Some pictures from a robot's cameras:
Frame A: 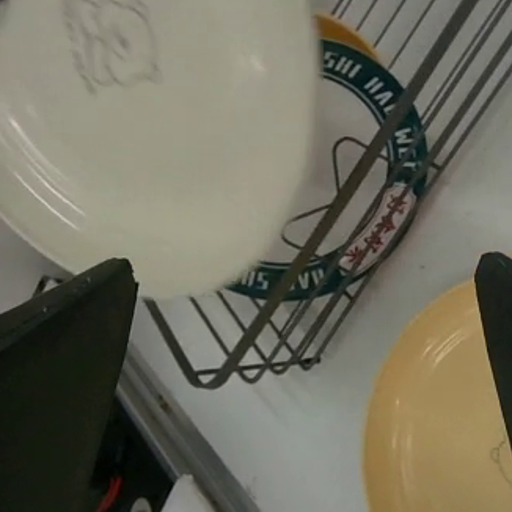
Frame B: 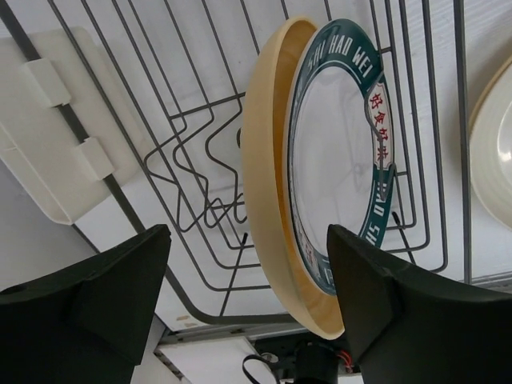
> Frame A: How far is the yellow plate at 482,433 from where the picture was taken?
35.7 cm
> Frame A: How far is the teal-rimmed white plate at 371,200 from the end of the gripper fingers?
29.0 cm
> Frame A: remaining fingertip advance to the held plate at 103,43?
11.6 cm
